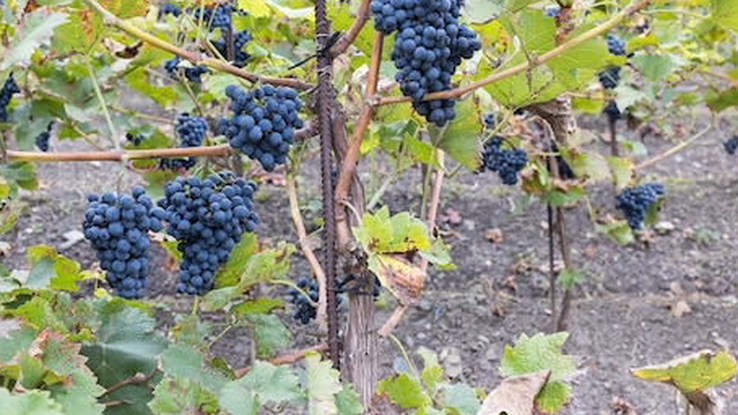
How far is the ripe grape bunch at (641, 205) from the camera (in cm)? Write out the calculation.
Edge pixels: (661, 184), (630, 228)
Physical size ~ 24.3 cm
Size in the image = sqrt((661 - 630)**2 + (228 - 184)**2) = 54 px
Focal length ~ 870 px
Distance from the camera = focal length * physical size / size in the image = 870 * 24.3 / 54 = 391.5 cm
